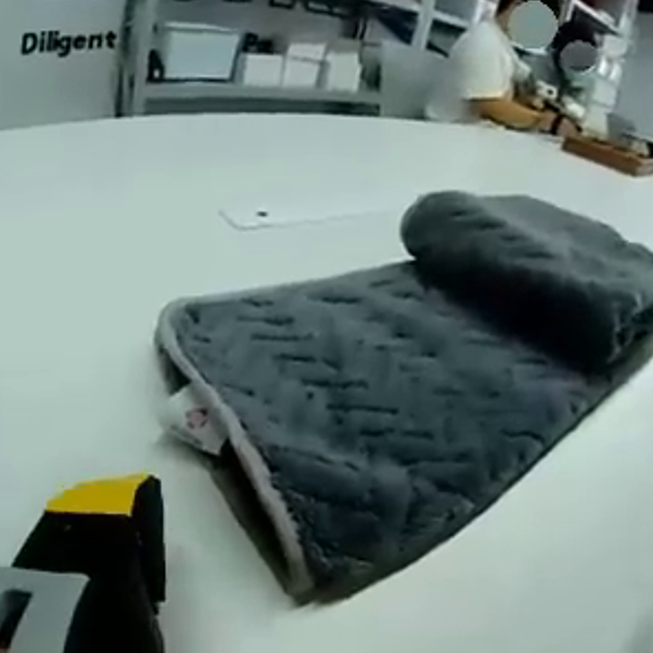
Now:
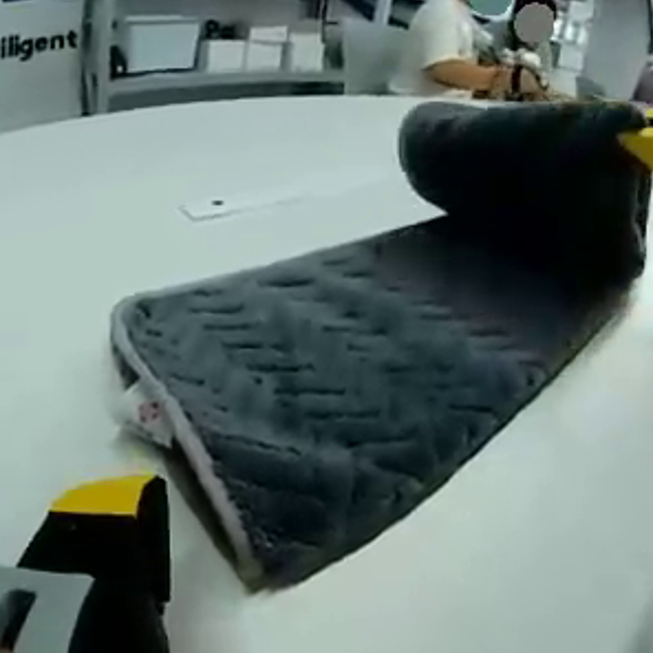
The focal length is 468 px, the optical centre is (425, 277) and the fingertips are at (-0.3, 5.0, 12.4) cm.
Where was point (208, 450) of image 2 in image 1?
[266, 461]
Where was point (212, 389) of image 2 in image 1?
[263, 399]
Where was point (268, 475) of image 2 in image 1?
[327, 490]
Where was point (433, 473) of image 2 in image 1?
[483, 494]
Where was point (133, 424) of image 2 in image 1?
[179, 429]
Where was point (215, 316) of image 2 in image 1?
[265, 327]
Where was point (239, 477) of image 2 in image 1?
[297, 490]
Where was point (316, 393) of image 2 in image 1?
[368, 410]
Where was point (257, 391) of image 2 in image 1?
[309, 405]
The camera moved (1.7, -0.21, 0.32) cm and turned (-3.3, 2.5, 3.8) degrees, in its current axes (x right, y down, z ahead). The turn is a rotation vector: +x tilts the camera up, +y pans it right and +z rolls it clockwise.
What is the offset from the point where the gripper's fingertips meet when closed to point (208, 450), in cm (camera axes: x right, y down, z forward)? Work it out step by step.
In image 1: (266, 461)
Lens distortion: too large to triangulate
Estimated depth ≈ 13.3 cm
Right of the camera ≈ -7.0 cm
Down from the camera ≈ 5.6 cm
Offset = (right, down, depth) - fingertips = (-7.0, 5.6, 13.3) - (-0.3, 5.0, 12.4) = (-6.7, 0.6, 0.9) cm
If I closed now, would that point be between the fingertips? no
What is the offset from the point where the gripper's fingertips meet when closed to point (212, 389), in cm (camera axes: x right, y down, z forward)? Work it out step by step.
In image 1: (263, 399)
Lens distortion: too large to triangulate
Estimated depth ≈ 17.3 cm
Right of the camera ≈ -8.7 cm
Down from the camera ≈ 4.6 cm
Offset = (right, down, depth) - fingertips = (-8.7, 4.6, 17.3) - (-0.3, 5.0, 12.4) = (-8.4, -0.4, 4.9) cm
If I closed now, would that point be between the fingertips? no
